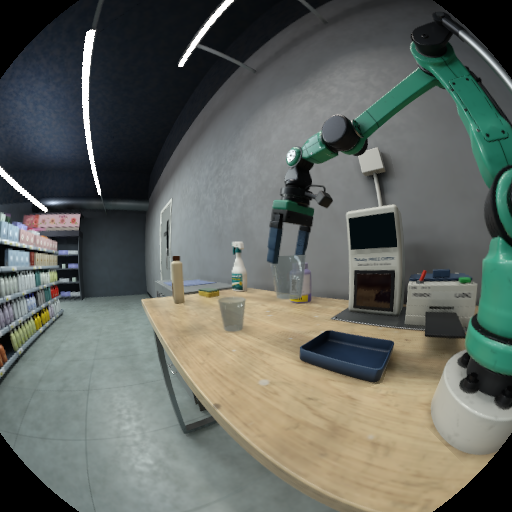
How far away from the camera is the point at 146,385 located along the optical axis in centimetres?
113.7

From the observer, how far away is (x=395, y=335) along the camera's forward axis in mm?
290

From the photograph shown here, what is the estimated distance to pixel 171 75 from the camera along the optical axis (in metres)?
1.886

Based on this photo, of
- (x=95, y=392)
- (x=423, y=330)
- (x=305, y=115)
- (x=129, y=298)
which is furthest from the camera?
(x=129, y=298)

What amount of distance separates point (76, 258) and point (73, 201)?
1751mm

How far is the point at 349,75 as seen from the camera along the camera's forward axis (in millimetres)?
529

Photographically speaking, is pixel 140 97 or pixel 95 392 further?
pixel 140 97

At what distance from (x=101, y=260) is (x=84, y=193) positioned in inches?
91.58

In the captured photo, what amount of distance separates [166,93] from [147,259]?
4528 millimetres

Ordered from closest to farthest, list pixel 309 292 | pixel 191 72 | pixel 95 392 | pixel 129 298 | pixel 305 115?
pixel 309 292 → pixel 305 115 → pixel 95 392 → pixel 191 72 → pixel 129 298

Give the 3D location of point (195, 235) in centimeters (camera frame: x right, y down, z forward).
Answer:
(-61.6, -20.9, 183.5)

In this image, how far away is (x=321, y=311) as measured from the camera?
1.782ft

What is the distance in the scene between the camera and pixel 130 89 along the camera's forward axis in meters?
1.880

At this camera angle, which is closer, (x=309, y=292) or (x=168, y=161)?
(x=309, y=292)

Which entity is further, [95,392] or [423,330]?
[95,392]

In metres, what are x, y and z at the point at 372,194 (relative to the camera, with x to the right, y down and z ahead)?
(0.433, -0.228, 0.578)

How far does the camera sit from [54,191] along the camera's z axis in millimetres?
3238

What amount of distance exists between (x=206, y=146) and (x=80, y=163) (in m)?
5.572

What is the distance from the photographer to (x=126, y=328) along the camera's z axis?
2357 mm

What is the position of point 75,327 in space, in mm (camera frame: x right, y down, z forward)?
(-3007, 1191, 1918)

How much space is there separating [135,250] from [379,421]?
659.7 cm

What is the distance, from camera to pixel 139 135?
3345 millimetres

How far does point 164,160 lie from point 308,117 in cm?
391.8
